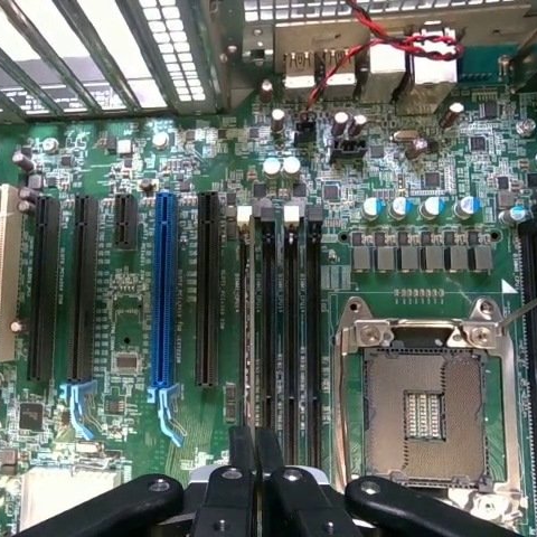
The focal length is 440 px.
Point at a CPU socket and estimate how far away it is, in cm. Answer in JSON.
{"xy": [426, 413], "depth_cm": 19.2}
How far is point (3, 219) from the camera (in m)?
0.212
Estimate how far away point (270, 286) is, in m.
0.205
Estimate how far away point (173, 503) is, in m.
0.099
